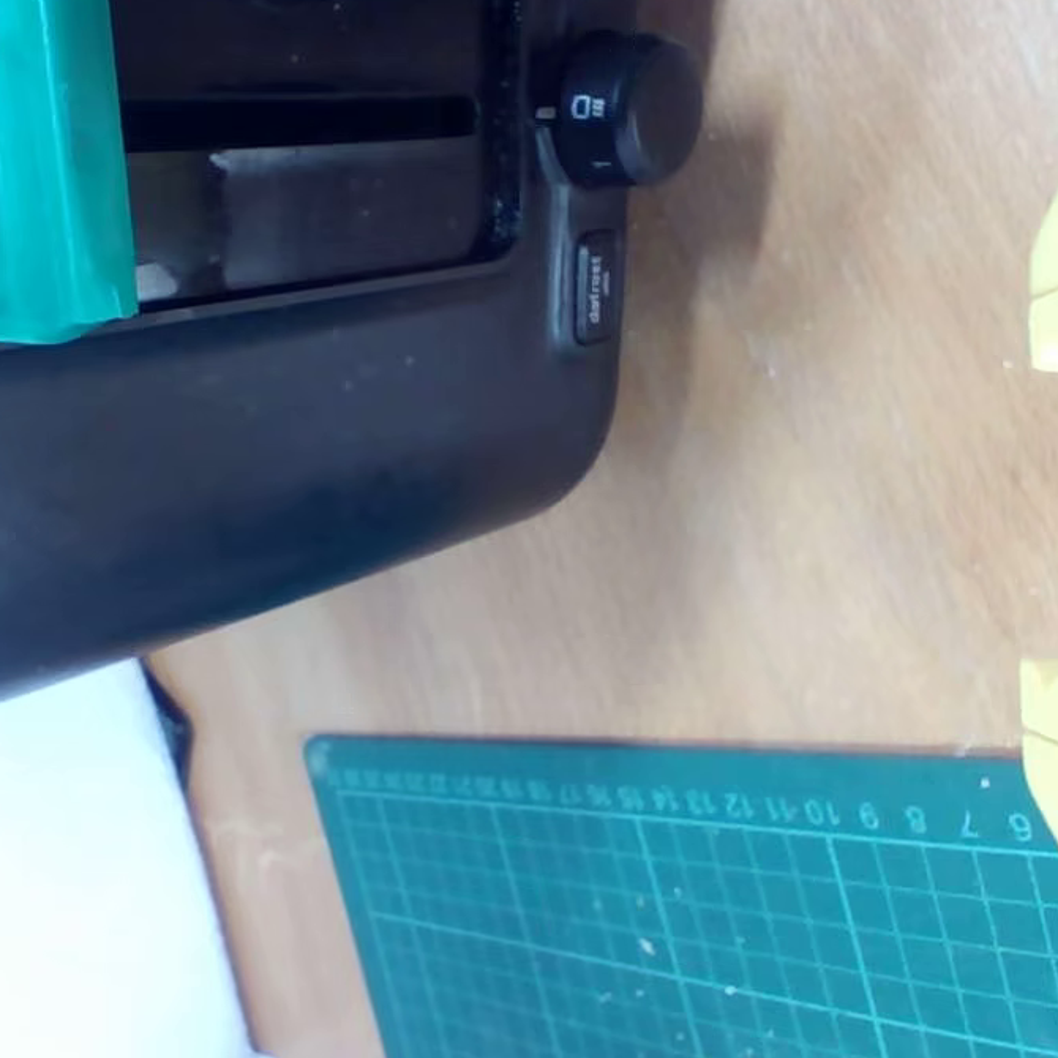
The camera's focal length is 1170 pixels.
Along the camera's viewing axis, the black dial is 26.8 centimeters out.
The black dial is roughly 3.5 centimeters across.
